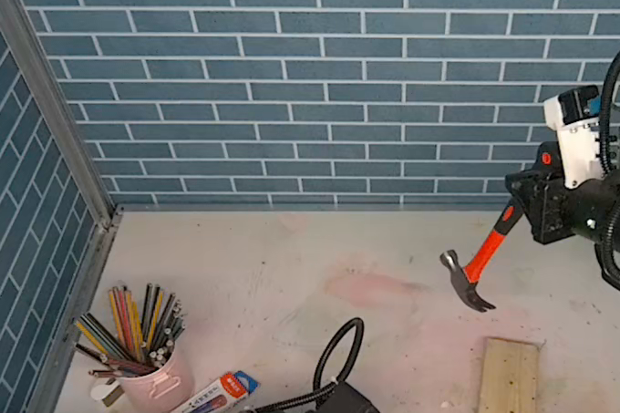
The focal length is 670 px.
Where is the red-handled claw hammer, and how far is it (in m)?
(463, 278), 0.863 m
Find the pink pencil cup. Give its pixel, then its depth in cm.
(159, 393), 90.3 cm
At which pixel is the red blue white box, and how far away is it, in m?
(230, 389), 0.984 m
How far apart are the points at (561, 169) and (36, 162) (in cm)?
84.6
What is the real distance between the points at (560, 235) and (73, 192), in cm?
90.0
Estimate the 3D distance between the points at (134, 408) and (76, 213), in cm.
42.1
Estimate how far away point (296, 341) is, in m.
1.053
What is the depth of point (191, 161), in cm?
118.6
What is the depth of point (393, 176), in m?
1.224
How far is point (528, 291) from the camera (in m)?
1.127
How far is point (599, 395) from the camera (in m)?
0.994
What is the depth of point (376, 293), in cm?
111.5
